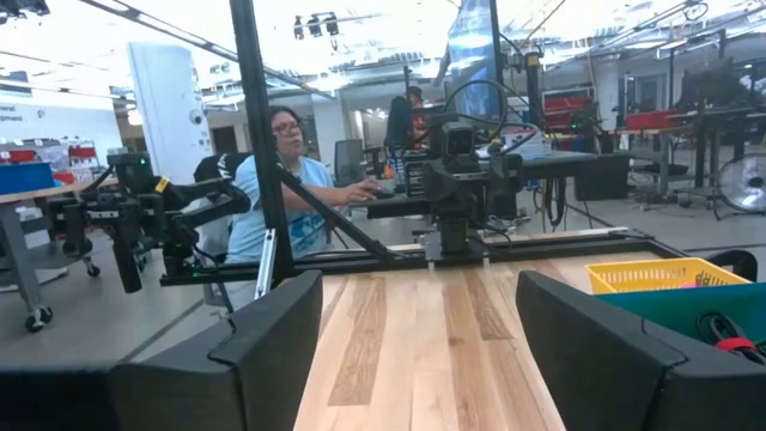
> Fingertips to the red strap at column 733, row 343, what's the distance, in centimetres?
roughly 43.3 cm
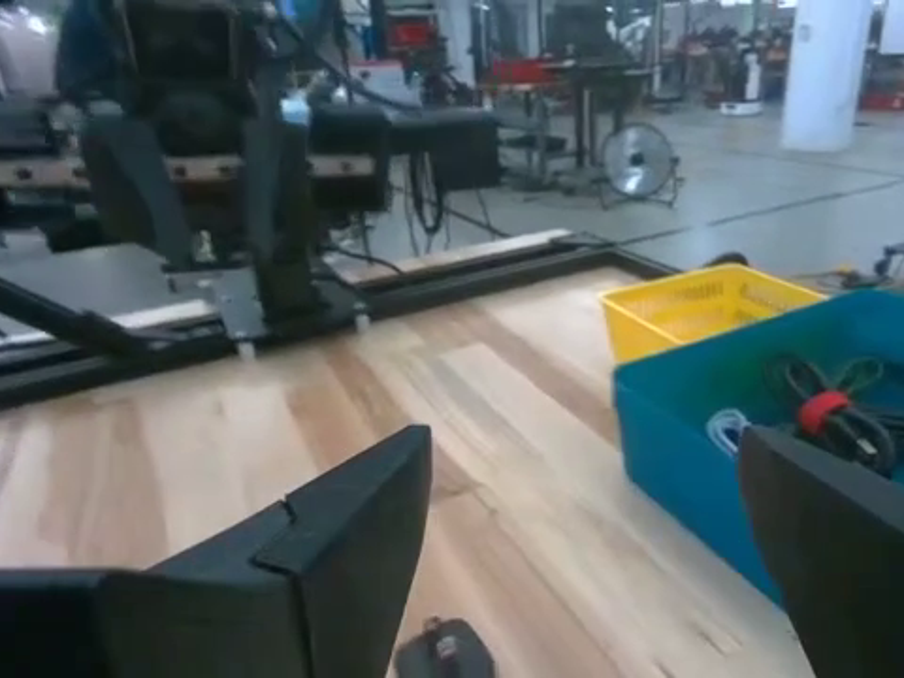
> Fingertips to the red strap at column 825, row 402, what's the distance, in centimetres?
roughly 31.2 cm
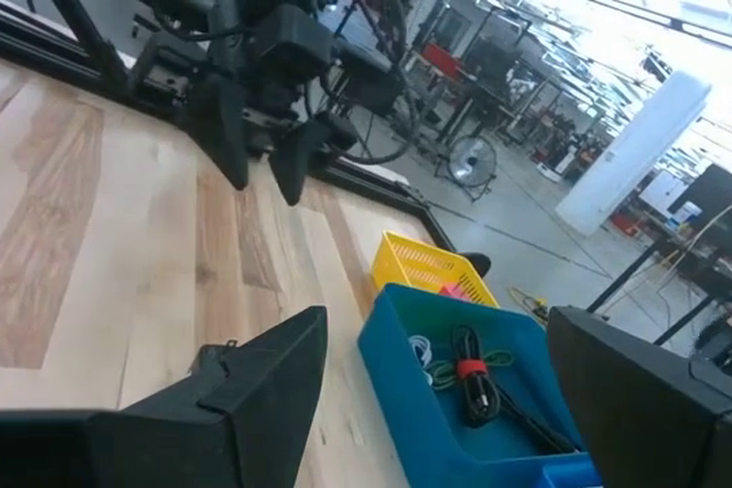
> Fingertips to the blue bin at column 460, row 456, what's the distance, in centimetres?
roughly 24.3 cm
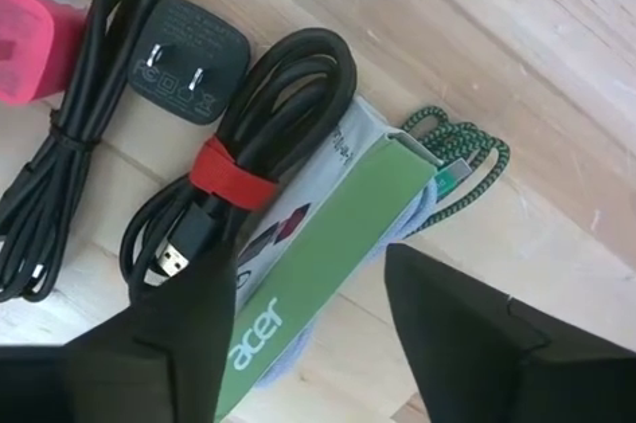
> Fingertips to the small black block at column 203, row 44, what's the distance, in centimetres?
roughly 7.2 cm
